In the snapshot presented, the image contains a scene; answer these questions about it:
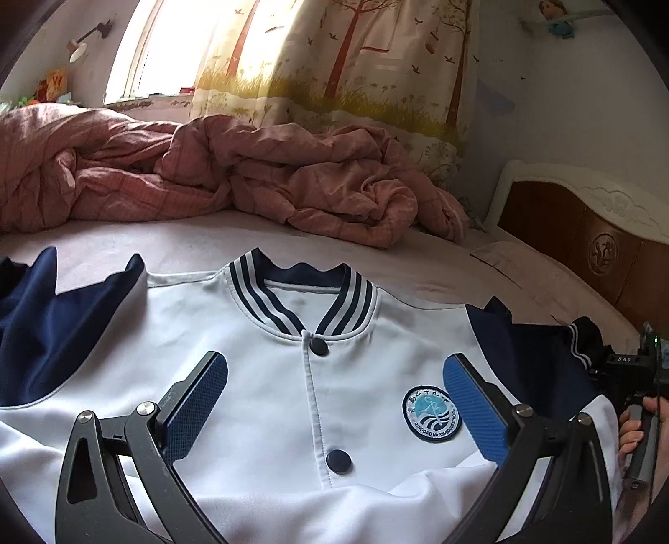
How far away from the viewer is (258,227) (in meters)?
0.472

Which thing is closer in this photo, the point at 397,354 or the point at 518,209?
the point at 397,354

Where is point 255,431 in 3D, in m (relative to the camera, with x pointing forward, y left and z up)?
(0.145, 0.052, -0.102)

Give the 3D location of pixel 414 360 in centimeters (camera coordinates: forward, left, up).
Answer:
(25.0, -8.6, -8.4)

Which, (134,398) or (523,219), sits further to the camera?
(523,219)

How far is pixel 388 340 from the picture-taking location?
0.269m

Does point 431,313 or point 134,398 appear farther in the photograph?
point 431,313

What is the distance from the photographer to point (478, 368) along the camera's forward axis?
0.253 metres

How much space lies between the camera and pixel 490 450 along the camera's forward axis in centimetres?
5.8

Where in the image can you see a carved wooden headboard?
(594, 234)

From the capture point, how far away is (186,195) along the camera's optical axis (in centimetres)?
42.9

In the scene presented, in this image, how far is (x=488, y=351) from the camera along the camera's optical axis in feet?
0.870

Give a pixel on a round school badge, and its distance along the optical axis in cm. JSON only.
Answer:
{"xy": [433, 414], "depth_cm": 18.9}

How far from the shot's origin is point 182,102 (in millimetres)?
808

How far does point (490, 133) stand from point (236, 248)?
1369 mm

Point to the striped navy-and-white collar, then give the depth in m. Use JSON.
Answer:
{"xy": [353, 304], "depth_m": 0.306}

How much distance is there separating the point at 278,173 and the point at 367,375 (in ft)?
1.532

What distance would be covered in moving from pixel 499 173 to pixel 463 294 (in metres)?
1.147

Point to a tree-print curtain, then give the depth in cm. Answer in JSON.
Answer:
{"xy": [356, 63], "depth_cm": 77.9}

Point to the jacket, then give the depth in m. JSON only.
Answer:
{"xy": [259, 419], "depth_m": 0.155}

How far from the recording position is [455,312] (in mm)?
344

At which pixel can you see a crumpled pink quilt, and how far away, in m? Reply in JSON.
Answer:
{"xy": [234, 176], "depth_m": 0.518}

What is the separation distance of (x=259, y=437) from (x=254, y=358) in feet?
0.248
